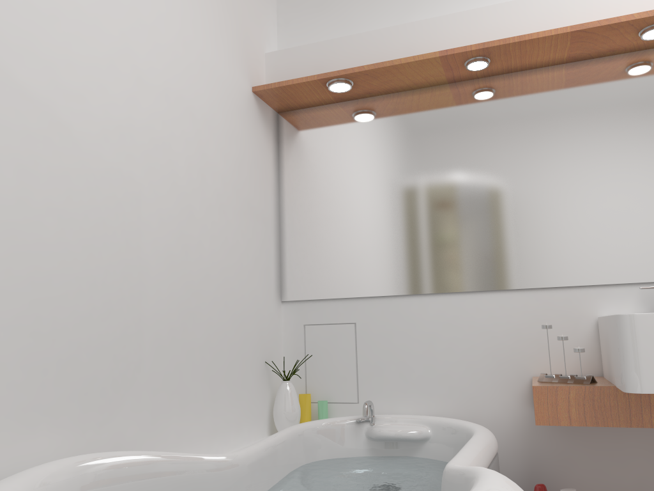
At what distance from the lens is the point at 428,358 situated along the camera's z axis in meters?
2.29

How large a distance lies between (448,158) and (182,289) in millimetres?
1220

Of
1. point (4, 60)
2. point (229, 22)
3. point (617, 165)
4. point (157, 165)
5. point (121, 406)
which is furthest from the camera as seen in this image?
point (229, 22)

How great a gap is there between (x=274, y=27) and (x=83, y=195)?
162cm

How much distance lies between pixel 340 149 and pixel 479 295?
2.88 feet

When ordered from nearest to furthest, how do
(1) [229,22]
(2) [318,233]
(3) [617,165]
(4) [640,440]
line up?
1. (4) [640,440]
2. (3) [617,165]
3. (1) [229,22]
4. (2) [318,233]

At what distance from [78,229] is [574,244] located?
1730 mm

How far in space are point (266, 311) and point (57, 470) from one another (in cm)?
130

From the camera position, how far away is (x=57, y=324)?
52.5 inches

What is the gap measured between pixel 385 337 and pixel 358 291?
0.74ft

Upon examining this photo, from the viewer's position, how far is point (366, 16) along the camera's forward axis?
259 centimetres

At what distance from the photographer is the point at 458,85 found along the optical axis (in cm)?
239

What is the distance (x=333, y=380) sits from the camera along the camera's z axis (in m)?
2.42

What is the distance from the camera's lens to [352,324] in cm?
242

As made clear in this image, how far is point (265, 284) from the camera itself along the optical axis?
7.87 ft

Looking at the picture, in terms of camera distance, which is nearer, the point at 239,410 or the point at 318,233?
the point at 239,410

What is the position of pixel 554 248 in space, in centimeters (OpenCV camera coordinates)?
(88, 1, 218)

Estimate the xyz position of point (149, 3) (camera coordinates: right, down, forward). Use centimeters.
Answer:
(-56, -76, 178)

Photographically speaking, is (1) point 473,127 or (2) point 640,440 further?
(1) point 473,127

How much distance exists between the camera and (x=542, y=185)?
7.30 ft

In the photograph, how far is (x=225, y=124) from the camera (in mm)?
2179

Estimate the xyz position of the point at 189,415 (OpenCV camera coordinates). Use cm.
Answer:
(-44, 54, 180)

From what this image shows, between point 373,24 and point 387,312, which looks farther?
point 373,24
